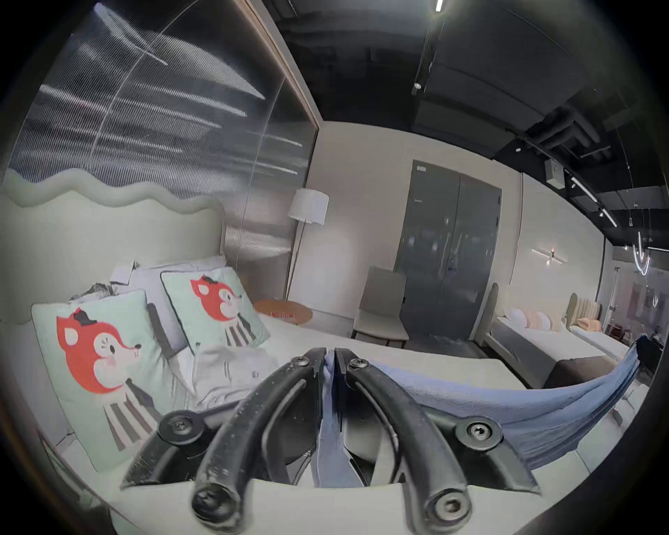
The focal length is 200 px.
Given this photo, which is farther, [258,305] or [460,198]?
[460,198]

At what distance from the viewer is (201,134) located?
0.78m

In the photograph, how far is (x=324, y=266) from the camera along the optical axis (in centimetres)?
258.6

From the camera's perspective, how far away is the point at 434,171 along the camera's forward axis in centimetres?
225.2

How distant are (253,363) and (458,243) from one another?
2.66m

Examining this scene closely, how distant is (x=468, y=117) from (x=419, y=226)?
60.94 inches

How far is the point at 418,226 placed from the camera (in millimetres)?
2379

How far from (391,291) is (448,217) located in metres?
1.43

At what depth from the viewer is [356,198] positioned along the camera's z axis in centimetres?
245.2

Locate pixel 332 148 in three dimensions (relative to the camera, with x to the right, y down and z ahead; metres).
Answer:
(-0.026, -1.652, 2.431)

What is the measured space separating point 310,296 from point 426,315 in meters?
1.62

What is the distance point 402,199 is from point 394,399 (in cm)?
263.1

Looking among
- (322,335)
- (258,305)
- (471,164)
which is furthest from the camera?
(471,164)

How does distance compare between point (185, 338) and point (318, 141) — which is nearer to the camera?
point (185, 338)

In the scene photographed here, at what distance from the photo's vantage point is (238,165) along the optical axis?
1.19 meters

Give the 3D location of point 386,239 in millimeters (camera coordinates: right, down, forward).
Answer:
(656, -352, 2459)

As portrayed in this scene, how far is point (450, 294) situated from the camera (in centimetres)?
240.7

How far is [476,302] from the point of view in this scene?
2.35 meters

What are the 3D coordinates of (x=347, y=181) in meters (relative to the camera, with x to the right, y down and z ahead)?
(0.172, -1.127, 2.447)

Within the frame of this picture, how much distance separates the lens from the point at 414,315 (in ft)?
8.26

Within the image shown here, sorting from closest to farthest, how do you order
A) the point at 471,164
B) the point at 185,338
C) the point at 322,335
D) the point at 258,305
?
1. the point at 185,338
2. the point at 322,335
3. the point at 258,305
4. the point at 471,164

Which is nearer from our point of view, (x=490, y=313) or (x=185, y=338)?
(x=185, y=338)

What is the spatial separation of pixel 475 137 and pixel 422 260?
1858 mm
